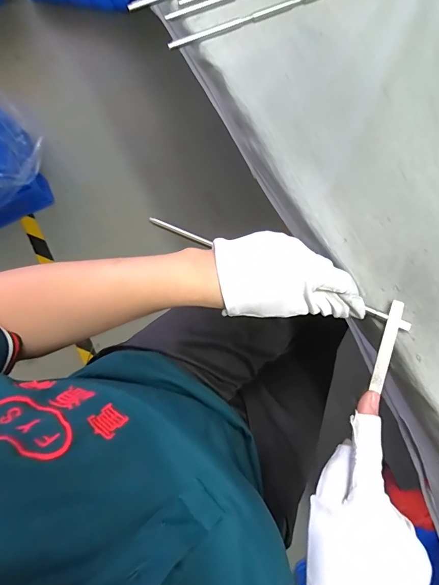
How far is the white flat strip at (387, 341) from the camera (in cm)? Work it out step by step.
Endpoints: (403, 303), (378, 395)
Physical size ≈ 7.6 cm
Size in pixels = √((403 − 378)² + (395 − 303)²) = 95 px
Focal length ≈ 350 px
Depth = focal length × physical size ÷ size in pixels = 350 × 7.6 ÷ 95 = 28.0 cm
